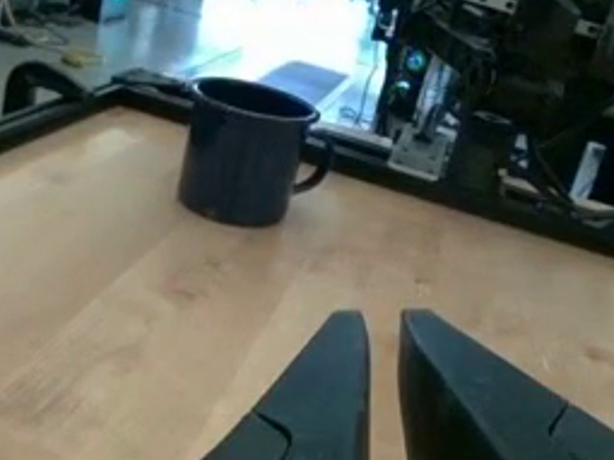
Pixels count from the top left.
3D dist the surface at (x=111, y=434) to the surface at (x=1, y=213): 0.231 m.
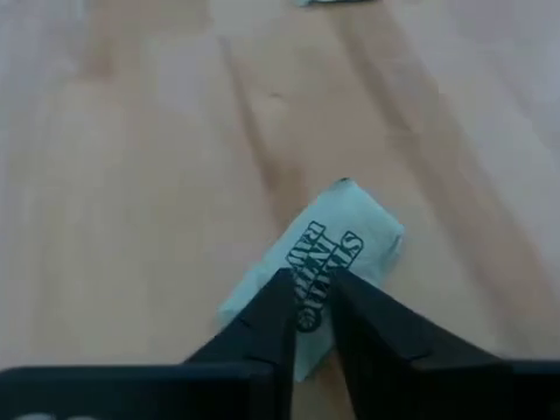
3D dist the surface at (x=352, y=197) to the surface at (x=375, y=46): 0.058 m.
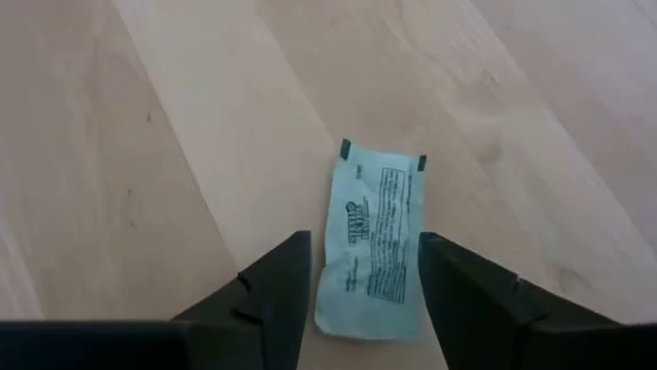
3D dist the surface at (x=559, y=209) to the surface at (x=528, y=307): 0.089 m.
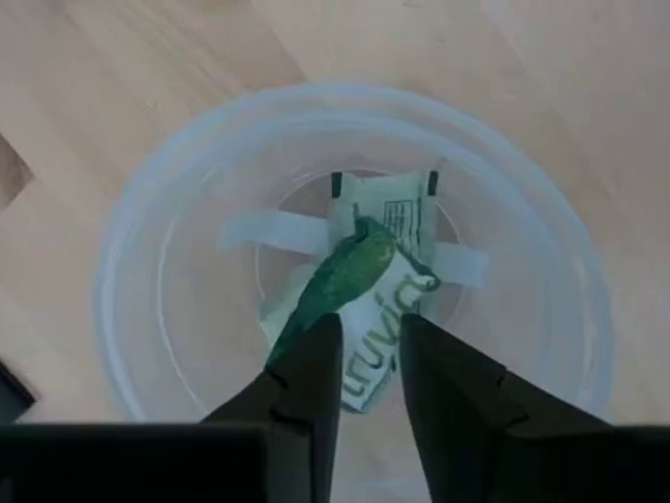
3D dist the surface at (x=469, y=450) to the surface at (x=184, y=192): 0.116 m.
